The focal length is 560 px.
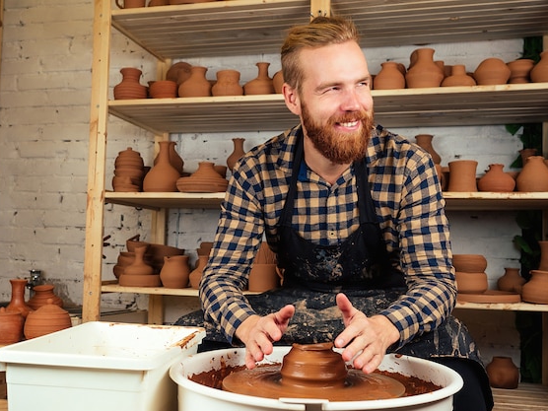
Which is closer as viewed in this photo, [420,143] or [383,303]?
[383,303]

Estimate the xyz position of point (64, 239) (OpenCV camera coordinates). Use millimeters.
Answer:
(-1549, 248, 4107)

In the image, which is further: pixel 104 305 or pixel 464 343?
pixel 104 305

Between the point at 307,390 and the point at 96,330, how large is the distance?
2.23ft

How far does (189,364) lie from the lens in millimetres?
1310

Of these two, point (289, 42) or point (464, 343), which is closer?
point (464, 343)

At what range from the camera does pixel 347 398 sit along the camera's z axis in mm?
1141

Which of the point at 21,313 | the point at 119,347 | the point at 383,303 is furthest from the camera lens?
the point at 21,313

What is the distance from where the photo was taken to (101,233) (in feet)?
10.5

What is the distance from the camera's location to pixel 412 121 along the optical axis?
3513 millimetres

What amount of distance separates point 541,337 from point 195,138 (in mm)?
2582

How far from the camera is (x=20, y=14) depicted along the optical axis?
431 cm

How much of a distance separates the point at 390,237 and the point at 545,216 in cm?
182

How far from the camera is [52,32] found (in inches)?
167

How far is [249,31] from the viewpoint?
11.5 ft

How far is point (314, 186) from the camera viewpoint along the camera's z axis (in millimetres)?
2116

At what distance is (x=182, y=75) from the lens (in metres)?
3.45

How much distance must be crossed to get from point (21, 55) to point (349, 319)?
3897mm

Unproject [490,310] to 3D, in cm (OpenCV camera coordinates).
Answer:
(135, 66, 351)

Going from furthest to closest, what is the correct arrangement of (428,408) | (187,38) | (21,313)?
(187,38)
(21,313)
(428,408)

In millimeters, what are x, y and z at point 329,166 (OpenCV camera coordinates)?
(207, -146, 2077)

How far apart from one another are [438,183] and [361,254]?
374mm

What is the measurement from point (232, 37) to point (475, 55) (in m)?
1.56
